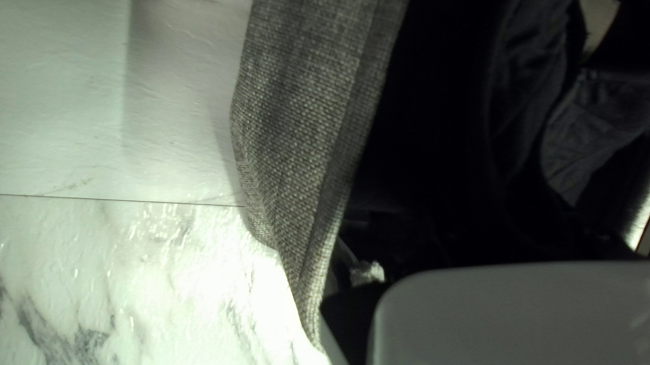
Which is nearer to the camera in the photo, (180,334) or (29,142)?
(29,142)

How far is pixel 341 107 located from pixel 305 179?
2.9 cm

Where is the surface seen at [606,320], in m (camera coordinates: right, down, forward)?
(0.052, 0.024, 0.067)

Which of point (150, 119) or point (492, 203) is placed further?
point (150, 119)

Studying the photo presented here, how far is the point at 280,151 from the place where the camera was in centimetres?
13.9

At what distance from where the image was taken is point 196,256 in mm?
228

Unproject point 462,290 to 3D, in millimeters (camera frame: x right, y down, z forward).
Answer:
(28, 20, 74)

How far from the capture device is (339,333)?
90mm

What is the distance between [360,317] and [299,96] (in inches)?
3.08

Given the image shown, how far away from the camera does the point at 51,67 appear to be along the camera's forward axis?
17.2cm

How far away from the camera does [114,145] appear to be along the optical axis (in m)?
0.192

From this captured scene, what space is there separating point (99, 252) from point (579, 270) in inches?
8.74

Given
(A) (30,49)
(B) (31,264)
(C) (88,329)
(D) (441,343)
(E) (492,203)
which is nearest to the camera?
(D) (441,343)

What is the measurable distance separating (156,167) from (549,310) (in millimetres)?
196

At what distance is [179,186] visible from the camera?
0.696ft

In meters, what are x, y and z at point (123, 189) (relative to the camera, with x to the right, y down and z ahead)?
(-0.111, -0.002, 0.200)

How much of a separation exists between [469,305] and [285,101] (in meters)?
0.096

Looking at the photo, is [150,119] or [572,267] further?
[150,119]

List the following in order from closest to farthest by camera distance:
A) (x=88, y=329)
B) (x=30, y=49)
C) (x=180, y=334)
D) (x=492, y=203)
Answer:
(x=492, y=203) < (x=30, y=49) < (x=88, y=329) < (x=180, y=334)

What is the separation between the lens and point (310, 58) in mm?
127

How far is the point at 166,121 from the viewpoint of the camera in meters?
0.199

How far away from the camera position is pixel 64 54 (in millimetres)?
173

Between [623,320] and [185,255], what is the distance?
0.213 meters
